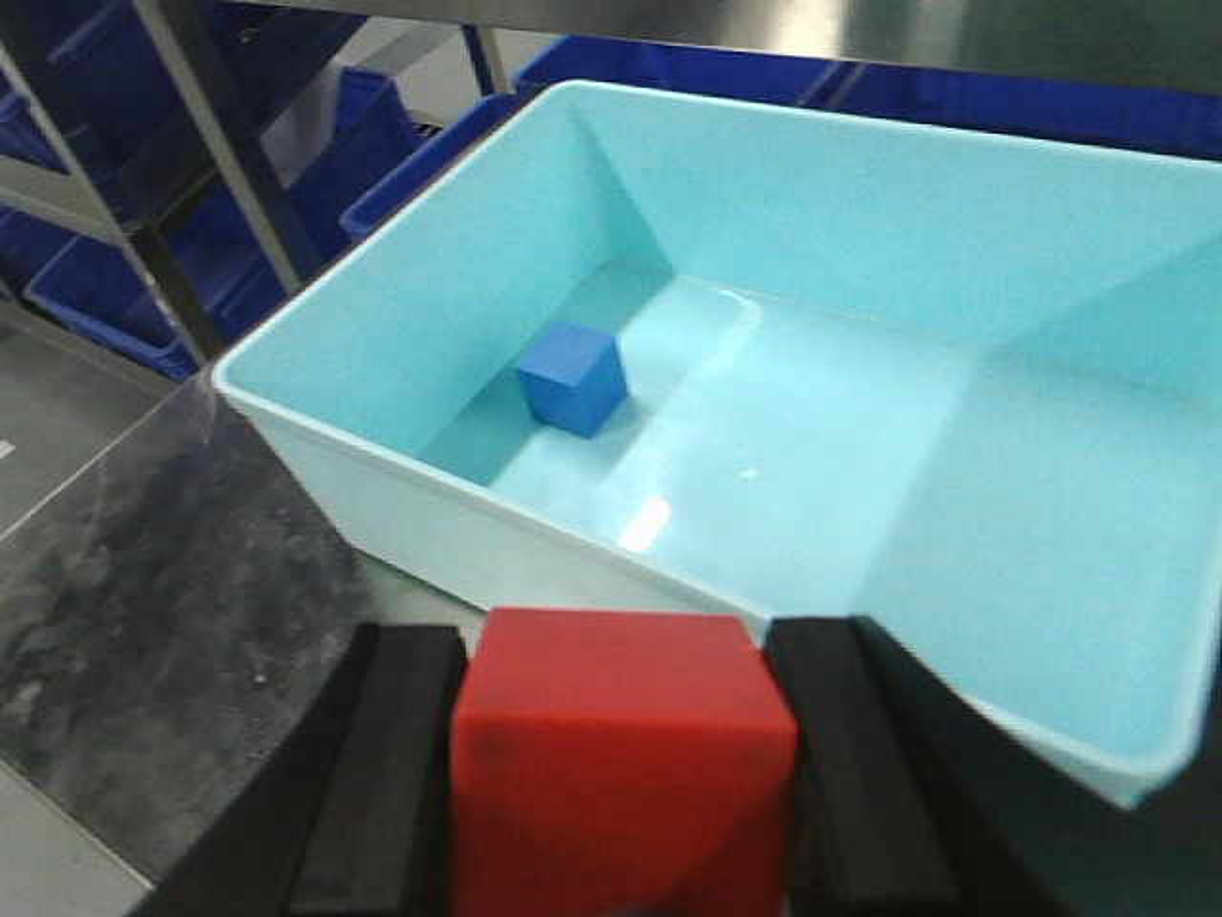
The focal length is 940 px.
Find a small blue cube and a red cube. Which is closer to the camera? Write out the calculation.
Small blue cube: at (571, 377), depth: about 40.5 cm
Red cube: at (623, 765), depth: about 8.9 cm
Depths: 8.9 < 40.5
Closer: red cube
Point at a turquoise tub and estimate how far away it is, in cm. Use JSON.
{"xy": [860, 213], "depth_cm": 41.5}
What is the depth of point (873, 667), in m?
0.10
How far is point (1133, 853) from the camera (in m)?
0.07
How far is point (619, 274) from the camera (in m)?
0.51
